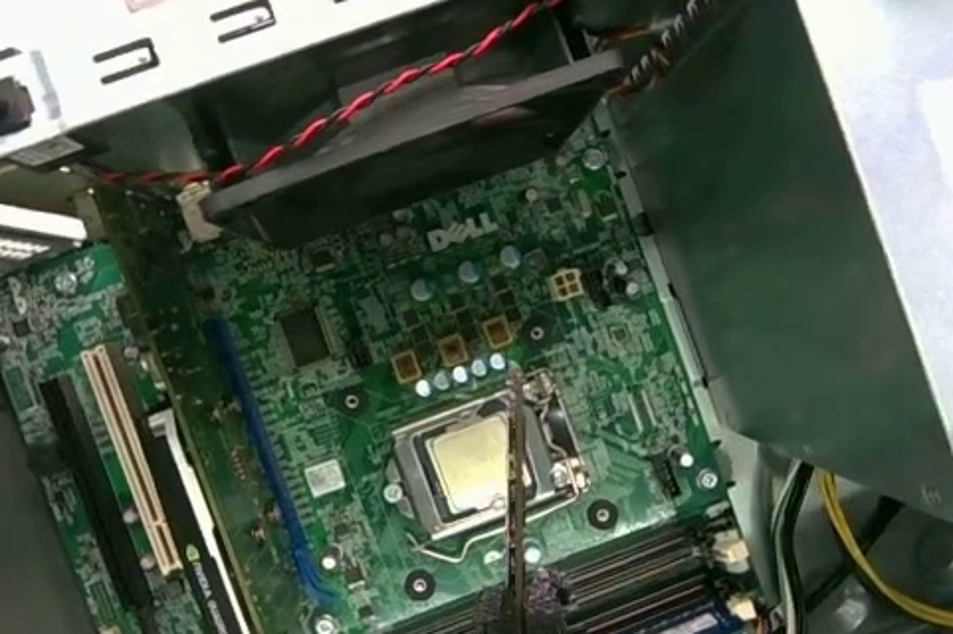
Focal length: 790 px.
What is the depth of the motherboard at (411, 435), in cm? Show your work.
Real span ~ 24.8 cm
Edge pixels: (45, 484), (695, 398)
Span in pixels = sqrt((695 - 45)**2 + (484 - 398)**2) = 656 px
Depth = focal length * real span / span in pixels = 790 * 24.8 / 656 = 29.9 cm
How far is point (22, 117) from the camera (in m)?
0.138
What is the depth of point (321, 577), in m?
0.296
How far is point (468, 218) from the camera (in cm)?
29.9
